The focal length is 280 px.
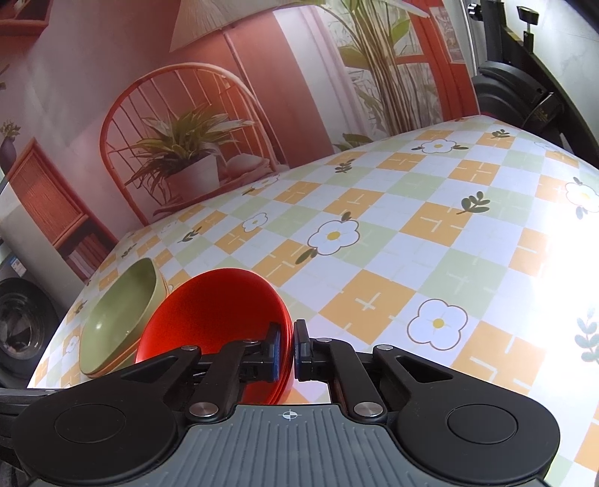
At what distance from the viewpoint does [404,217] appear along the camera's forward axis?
26.1cm

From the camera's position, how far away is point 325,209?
0.333 m

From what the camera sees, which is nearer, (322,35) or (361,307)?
(361,307)

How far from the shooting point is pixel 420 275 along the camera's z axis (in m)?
0.203

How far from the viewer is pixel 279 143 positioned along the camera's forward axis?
1.948 feet

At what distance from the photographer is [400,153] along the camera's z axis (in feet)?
1.210

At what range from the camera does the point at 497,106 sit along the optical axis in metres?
0.482

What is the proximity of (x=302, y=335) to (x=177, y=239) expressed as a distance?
40.6 centimetres

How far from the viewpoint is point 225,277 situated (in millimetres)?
171

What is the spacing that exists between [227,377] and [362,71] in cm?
62.1

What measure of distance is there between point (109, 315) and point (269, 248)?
239 mm

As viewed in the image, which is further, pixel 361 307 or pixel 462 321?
pixel 361 307

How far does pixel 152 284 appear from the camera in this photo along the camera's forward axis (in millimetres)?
333

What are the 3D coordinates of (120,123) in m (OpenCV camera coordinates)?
(-0.379, -0.316, 0.501)

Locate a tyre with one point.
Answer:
(19, 330)

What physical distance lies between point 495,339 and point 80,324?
0.570 m

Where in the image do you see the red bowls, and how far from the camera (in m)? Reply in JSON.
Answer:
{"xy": [210, 318], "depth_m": 0.178}

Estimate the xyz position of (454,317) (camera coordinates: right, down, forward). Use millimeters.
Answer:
(114, 38, 163)

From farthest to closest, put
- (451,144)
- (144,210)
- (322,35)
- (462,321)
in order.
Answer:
(144,210) > (322,35) > (451,144) > (462,321)
